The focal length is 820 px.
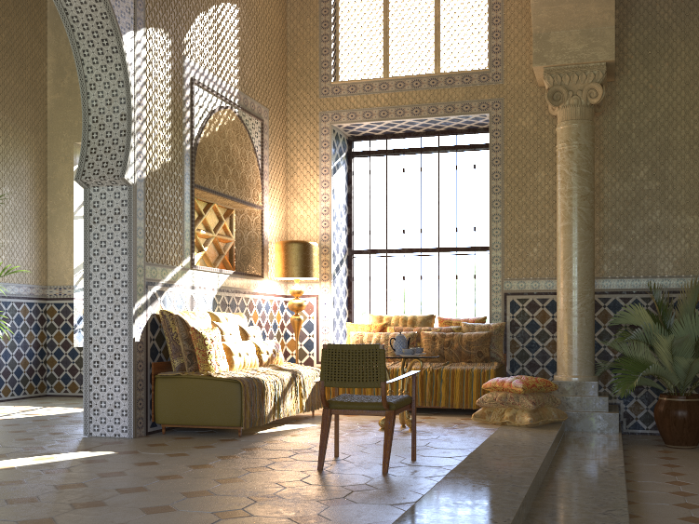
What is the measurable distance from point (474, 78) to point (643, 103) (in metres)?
2.81

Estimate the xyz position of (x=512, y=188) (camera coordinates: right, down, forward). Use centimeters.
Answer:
(273, -123, 1385)

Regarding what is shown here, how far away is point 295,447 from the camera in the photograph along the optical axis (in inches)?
364

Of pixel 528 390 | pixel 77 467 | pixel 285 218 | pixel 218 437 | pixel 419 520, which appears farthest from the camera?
pixel 285 218

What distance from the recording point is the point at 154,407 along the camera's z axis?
411 inches

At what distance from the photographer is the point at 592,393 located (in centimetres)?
1224

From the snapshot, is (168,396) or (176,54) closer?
(168,396)

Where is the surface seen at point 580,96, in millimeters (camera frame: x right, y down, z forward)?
(3538, -2529, 12731)

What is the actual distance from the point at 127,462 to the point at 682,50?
10476mm

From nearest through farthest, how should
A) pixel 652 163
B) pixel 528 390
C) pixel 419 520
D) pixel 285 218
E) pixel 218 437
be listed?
pixel 419 520, pixel 218 437, pixel 528 390, pixel 652 163, pixel 285 218

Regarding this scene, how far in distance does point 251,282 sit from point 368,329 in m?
2.11

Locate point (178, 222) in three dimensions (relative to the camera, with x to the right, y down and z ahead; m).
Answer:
(-2.32, -0.52, 11.34)

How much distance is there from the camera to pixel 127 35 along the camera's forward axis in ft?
34.0

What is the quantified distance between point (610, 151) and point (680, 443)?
4838 millimetres

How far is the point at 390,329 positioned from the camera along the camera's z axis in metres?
13.8

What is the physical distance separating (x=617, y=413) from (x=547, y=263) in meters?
2.88

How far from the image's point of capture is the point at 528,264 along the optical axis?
1366cm

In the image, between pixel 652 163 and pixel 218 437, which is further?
pixel 652 163

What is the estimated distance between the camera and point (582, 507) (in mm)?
6848

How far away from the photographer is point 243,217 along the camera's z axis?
13723 millimetres

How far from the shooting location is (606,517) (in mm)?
6497

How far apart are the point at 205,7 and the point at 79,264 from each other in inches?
256
